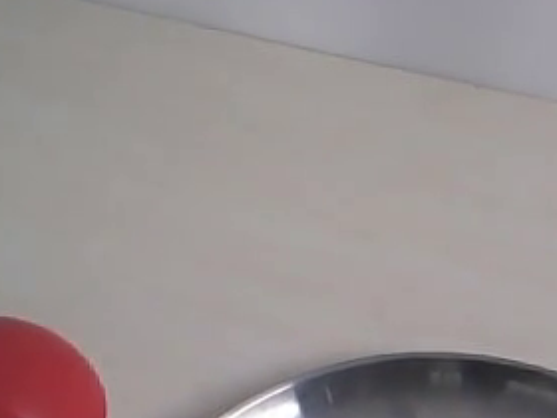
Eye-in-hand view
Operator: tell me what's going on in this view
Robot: it's a mostly empty pale surface with a plain greyish area behind it. a smooth, rounded red thing is cut off in the bottom left corner, and the curved rim of a shiny metal dish shows at the bottom right.
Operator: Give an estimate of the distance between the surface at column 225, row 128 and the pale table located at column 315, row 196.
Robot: 8.4 cm.
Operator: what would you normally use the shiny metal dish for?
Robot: holding or serving food
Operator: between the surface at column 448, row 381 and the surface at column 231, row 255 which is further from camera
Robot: The surface at column 231, row 255.
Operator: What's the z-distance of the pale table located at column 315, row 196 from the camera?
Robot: 56.1 cm.
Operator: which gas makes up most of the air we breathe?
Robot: nitrogen
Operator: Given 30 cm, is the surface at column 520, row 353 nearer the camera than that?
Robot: No.
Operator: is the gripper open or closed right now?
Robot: you can't tell, since no pair of fingers or jaws is clearly in view.
